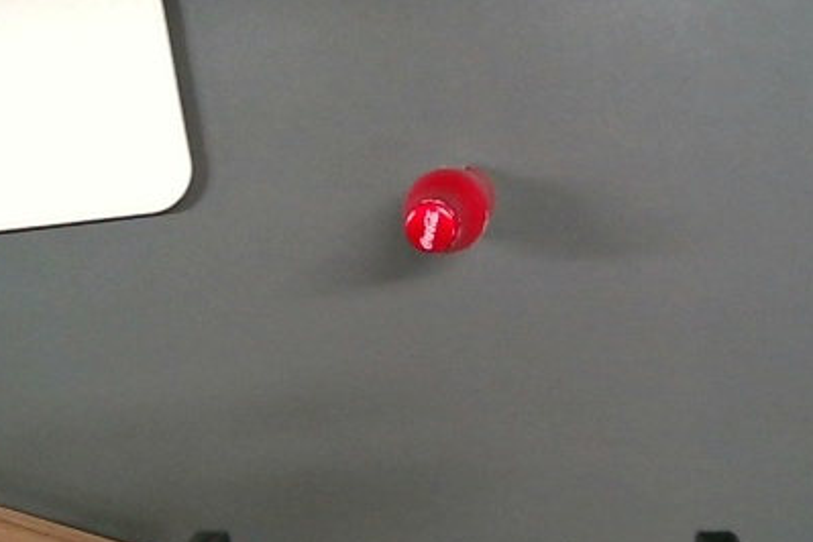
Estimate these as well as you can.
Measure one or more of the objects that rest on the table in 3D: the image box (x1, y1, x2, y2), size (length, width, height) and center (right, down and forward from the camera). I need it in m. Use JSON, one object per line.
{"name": "red bottle", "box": [403, 167, 495, 253], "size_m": [0.048, 0.040, 0.182], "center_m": [0.031, -0.044, 0.502]}

